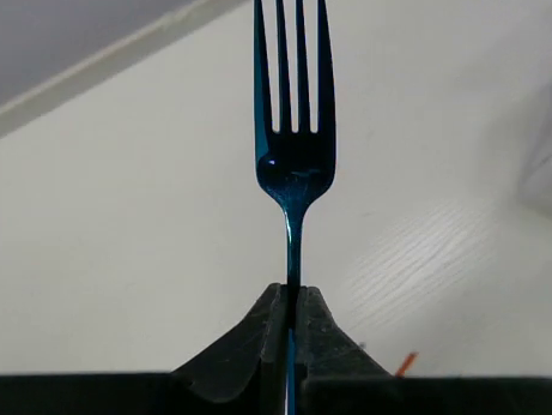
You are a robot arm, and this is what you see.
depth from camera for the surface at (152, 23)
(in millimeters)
approximately 478 mm
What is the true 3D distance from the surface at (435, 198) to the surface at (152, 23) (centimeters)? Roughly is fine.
approximately 32 cm
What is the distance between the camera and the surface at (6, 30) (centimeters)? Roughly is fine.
approximately 40 cm
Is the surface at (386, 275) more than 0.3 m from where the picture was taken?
yes
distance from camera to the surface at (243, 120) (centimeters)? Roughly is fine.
approximately 43 cm
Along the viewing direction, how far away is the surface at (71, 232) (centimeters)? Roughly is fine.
approximately 40 cm
